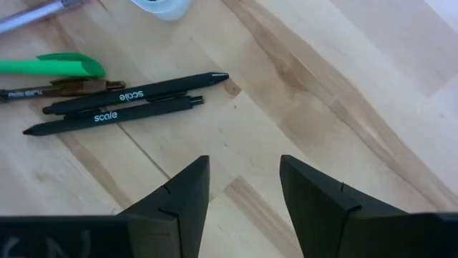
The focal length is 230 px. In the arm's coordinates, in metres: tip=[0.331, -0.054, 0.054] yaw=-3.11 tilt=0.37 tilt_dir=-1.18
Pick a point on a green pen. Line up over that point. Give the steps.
Green pen: pixel (72, 64)
Where the gripper would land: (254, 152)
Error right in the image ≈ -0.134 m
Error up in the image ≈ 0.065 m
Image right, in the arm's axes = (cos(yaw), sin(yaw)) = (cos(-3.11), sin(-3.11)) = (-1.000, -0.032)
Image up, in the arm's axes = (-sin(yaw), cos(yaw)) = (0.032, -1.000)
Move = error right × image right + error up × image up = -0.134 × (-1.000, -0.032) + 0.065 × (0.032, -1.000) = (0.136, -0.061) m
New position = tip + move = (0.331, -0.054) + (0.136, -0.061) = (0.467, -0.115) m
Distance to move = √(0.136² + (-0.061)²) = 0.149 m
Lined up already (within 0.02 m)? 0.149 ≥ 0.02, so no
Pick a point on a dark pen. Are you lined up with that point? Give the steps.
Dark pen: pixel (83, 121)
Where the gripper would land: (254, 152)
Error right in the image ≈ -0.128 m
Error up in the image ≈ 0.023 m
Image right, in the arm's axes = (cos(yaw), sin(yaw)) = (cos(-3.11), sin(-3.11)) = (-1.000, -0.032)
Image up, in the arm's axes = (-sin(yaw), cos(yaw)) = (0.032, -1.000)
Move = error right × image right + error up × image up = -0.128 × (-1.000, -0.032) + 0.023 × (0.032, -1.000) = (0.129, -0.019) m
New position = tip + move = (0.331, -0.054) + (0.129, -0.019) = (0.460, -0.073) m
Distance to move = √(0.129² + (-0.019)²) = 0.130 m
Lined up (within 0.02 m)? 0.130 ≥ 0.02, so no
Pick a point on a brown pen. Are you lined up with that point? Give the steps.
Brown pen: pixel (67, 87)
Where the gripper would land: (254, 152)
Error right in the image ≈ -0.142 m
Error up in the image ≈ 0.049 m
Image right, in the arm's axes = (cos(yaw), sin(yaw)) = (cos(-3.11), sin(-3.11)) = (-1.000, -0.032)
Image up, in the arm's axes = (-sin(yaw), cos(yaw)) = (0.032, -1.000)
Move = error right × image right + error up × image up = -0.142 × (-1.000, -0.032) + 0.049 × (0.032, -1.000) = (0.144, -0.044) m
New position = tip + move = (0.331, -0.054) + (0.144, -0.044) = (0.475, -0.098) m
Distance to move = √(0.144² + (-0.044)²) = 0.151 m
Lined up (within 0.02 m)? 0.151 ≥ 0.02, so no
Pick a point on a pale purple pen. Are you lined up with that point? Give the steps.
Pale purple pen: pixel (27, 16)
Where the gripper would land: (254, 152)
Error right in the image ≈ -0.175 m
Error up in the image ≈ 0.104 m
Image right, in the arm's axes = (cos(yaw), sin(yaw)) = (cos(-3.11), sin(-3.11)) = (-1.000, -0.032)
Image up, in the arm's axes = (-sin(yaw), cos(yaw)) = (0.032, -1.000)
Move = error right × image right + error up × image up = -0.175 × (-1.000, -0.032) + 0.104 × (0.032, -1.000) = (0.178, -0.098) m
New position = tip + move = (0.331, -0.054) + (0.178, -0.098) = (0.509, -0.152) m
Distance to move = √(0.178² + (-0.098)²) = 0.203 m
Lined up (within 0.02 m)? 0.203 ≥ 0.02, so no
